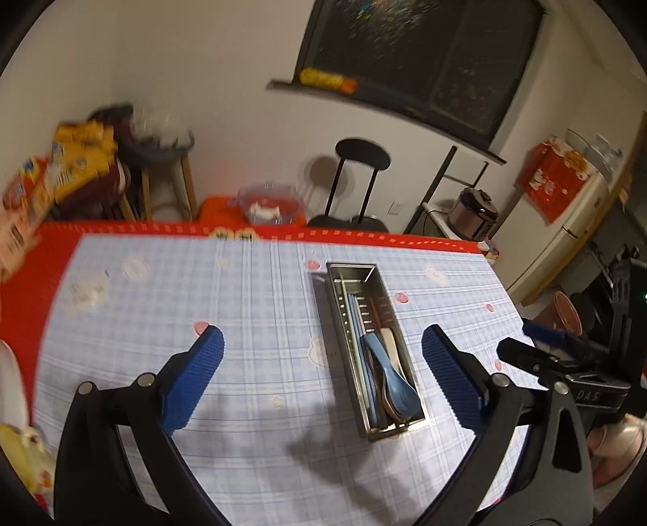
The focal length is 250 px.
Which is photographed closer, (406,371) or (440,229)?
(406,371)

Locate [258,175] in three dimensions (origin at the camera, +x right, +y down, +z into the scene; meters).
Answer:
(-0.325, -0.419, 1.163)

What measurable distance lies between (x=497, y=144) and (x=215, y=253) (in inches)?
73.86

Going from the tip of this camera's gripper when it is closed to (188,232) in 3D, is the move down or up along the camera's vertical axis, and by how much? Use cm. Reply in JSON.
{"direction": "up", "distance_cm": 9.0}

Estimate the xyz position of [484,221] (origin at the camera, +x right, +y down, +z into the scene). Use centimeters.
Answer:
(90.2, -21.8, 117.7)

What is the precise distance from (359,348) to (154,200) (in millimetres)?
1284

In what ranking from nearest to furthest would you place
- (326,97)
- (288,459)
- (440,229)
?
(288,459), (326,97), (440,229)

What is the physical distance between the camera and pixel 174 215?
1200mm

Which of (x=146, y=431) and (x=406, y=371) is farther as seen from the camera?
(x=406, y=371)

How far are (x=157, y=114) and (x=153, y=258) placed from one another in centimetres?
67.8

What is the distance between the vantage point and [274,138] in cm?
103.9

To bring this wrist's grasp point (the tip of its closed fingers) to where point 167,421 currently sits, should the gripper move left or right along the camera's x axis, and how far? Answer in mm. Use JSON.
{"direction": "left", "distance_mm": 50}

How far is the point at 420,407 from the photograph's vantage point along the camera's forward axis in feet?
0.914

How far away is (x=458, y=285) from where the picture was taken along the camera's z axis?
0.541 metres

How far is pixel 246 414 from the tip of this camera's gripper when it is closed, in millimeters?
230

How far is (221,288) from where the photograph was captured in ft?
1.243

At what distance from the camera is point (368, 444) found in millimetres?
268

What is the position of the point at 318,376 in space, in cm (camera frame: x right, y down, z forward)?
(-0.8, 16.4, 32.5)

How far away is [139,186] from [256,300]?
2.658ft

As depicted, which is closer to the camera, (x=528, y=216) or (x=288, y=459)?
(x=288, y=459)

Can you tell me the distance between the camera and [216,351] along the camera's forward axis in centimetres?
10.5

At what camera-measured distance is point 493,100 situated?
3.680 ft

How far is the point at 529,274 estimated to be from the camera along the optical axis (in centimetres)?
138.3

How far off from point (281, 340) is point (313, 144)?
1.015 metres

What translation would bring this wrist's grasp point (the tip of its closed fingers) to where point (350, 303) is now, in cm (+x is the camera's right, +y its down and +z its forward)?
(4.7, 4.0, 29.2)

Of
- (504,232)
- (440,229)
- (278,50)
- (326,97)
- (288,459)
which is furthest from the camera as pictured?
(504,232)

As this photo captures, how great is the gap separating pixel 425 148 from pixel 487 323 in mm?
1089
